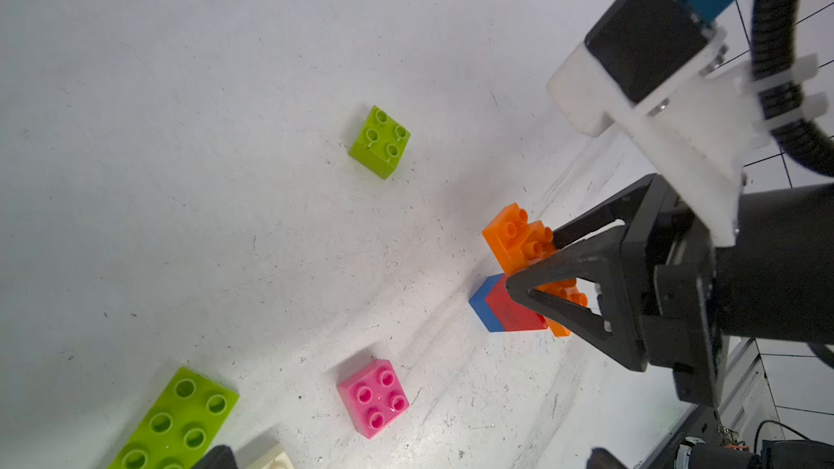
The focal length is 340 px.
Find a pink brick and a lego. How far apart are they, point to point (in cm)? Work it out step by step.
Pink brick: at (372, 393), depth ≈ 19.7 cm
Lego: at (173, 435), depth ≈ 15.9 cm
Offset across the image ≈ 8.9 cm
Depth offset = 19.7 - 15.9 = 3.8 cm
Distance = sqrt(offset across the image^2 + depth offset^2) = sqrt(8.9^2 + 3.8^2) = 9.7 cm
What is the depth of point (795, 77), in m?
0.10
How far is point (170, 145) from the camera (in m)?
0.18
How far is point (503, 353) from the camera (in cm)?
27.9
